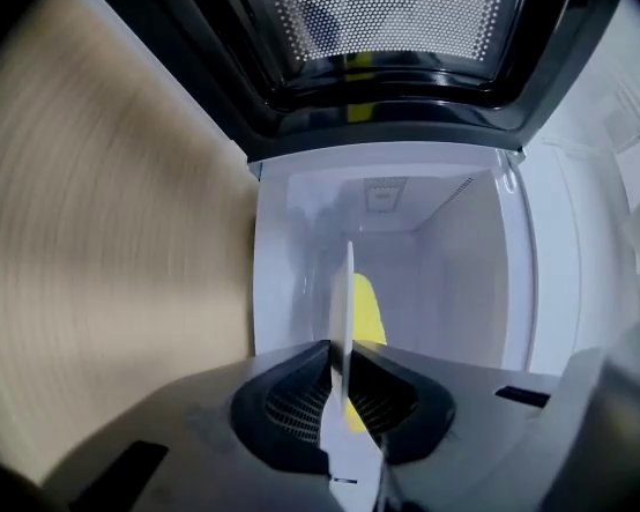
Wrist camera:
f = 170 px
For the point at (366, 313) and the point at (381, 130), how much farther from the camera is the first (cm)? Approximately 3.3 centimetres
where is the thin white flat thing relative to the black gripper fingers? It's held in the gripper, between the two black fingers.
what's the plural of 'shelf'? The plural of 'shelf' is 'shelves'.
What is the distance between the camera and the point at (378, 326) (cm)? Approximately 12.6 centimetres
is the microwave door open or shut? The microwave door is open.
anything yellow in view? Yes, there's a smooth yellow item near the gripper.
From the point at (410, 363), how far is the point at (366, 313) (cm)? Approximately 6.4 centimetres
